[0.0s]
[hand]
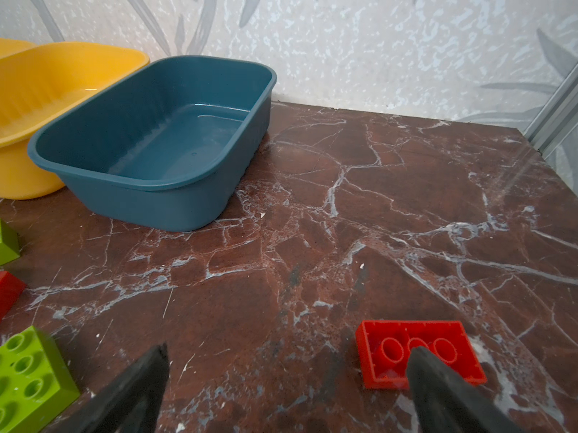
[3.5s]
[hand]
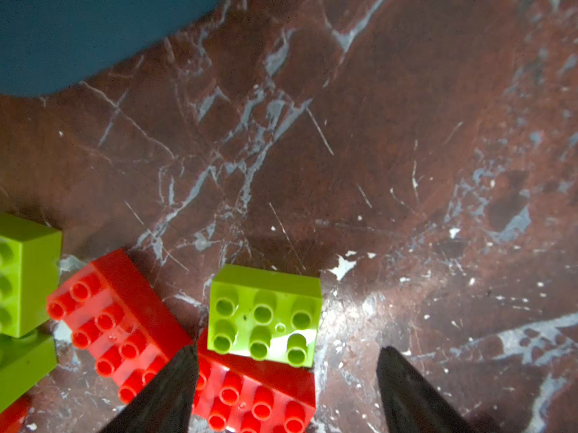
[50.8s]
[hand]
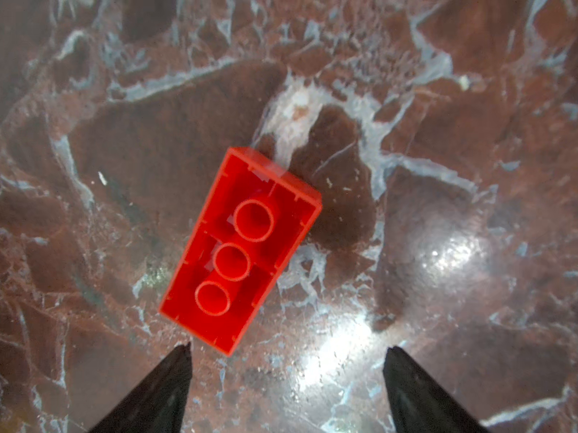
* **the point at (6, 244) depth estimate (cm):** 12
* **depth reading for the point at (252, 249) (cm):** 8
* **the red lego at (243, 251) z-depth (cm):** 8
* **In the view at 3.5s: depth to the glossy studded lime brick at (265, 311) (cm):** 11
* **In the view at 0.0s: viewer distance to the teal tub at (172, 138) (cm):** 31
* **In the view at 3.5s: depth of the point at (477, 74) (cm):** 10
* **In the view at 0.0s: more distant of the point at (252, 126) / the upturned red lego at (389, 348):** point at (252, 126)
